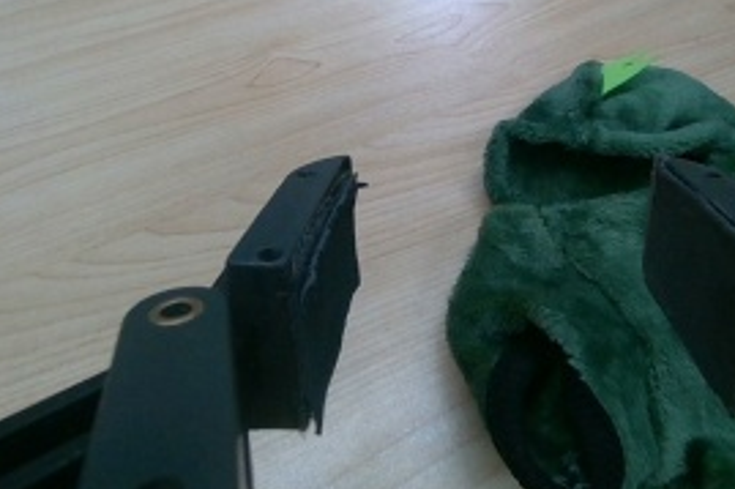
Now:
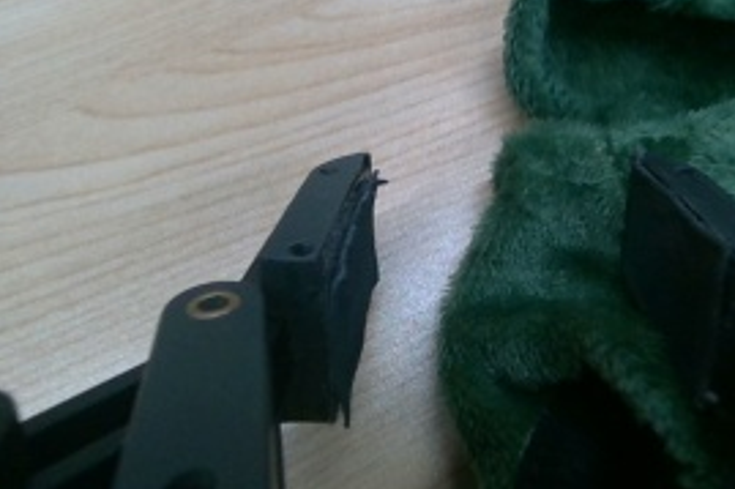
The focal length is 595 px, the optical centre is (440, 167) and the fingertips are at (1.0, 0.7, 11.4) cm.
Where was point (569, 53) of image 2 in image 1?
[525, 172]
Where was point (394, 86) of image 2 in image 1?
[420, 188]
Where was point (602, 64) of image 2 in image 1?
[545, 179]
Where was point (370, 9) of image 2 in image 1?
[404, 142]
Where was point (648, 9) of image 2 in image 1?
[565, 149]
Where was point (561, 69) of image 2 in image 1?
[520, 182]
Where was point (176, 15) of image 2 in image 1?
[287, 144]
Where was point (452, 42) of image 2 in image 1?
[454, 162]
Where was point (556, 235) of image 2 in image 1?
[510, 258]
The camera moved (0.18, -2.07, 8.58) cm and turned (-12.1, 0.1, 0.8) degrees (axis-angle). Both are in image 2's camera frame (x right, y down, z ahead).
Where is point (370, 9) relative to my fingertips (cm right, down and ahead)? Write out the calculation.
In image 1: (404, 142)
Lens distortion: small
With the camera's turn undone = (404, 142) rotated by (12.1, -0.1, -0.8) degrees = (401, 14)
Parallax in x = 401 - 370 = 31 px
Pixels from centre = 401 - 440 = -39 px
Depth = (focal length * move right - pixels from centre * move ahead) / parallax = (595 * 0.18 - (-39) * 8.58) / 31 = (107.1 - (-334.62)) / 31 = 441.72 / 31 = 14.2 cm
Right of the camera = (x - centre x) * depth / focal length = (370 - 440) * 14.2 / 595 = -1.7 cm
Down from the camera = (y - centre y) * depth / focal length = (9 - 167) * 14.2 / 595 = -3.8 cm
From the fingertips = (right, down, depth) - fingertips = (-1.7, -3.8, 14.2) - (1.0, 0.7, 11.4) = (-2.7, -4.5, 2.8) cm
Is that point where the fingertips would close? no
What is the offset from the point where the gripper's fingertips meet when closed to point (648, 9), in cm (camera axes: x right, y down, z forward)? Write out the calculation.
In image 1: (565, 149)
Lens distortion: small
With the camera's turn undone = (565, 149) rotated by (12.1, -0.1, -0.8) degrees = (566, 19)
Parallax in x = 566 - 648 = -82 px
Pixels from centre = 566 - 440 = 126 px
Depth = (focal length * move right - pixels from centre * move ahead) / parallax = (595 * 0.18 - 126 * 8.58) / (-82) = (107.1 - 1081.08) / (-82) = -973.98 / (-82) = 11.9 cm
Right of the camera = (x - centre x) * depth / focal length = (648 - 440) * 11.9 / 595 = 4.2 cm
Down from the camera = (y - centre y) * depth / focal length = (9 - 167) * 11.9 / 595 = -3.2 cm
From the fingertips = (right, down, depth) - fingertips = (4.2, -3.2, 11.9) - (1.0, 0.7, 11.4) = (3.2, -3.9, 0.5) cm
Is that point where the fingertips would close? no
